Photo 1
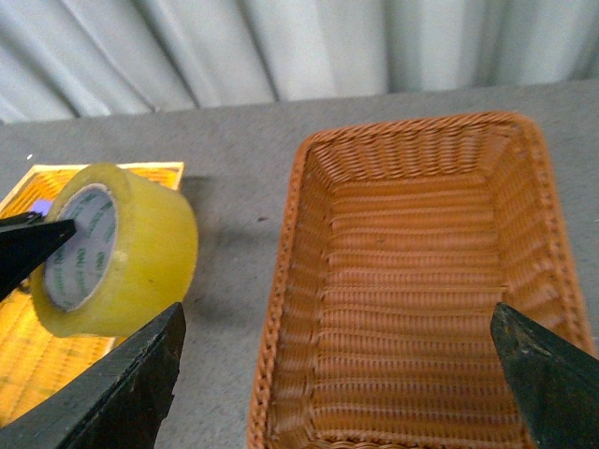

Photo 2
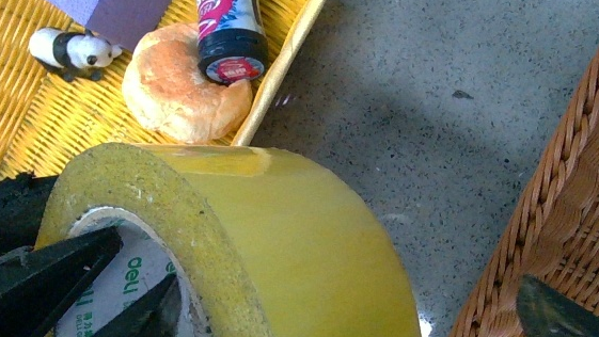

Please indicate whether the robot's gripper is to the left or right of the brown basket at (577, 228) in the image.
left
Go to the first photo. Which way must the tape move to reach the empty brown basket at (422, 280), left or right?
right
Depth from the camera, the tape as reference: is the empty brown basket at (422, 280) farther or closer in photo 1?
farther
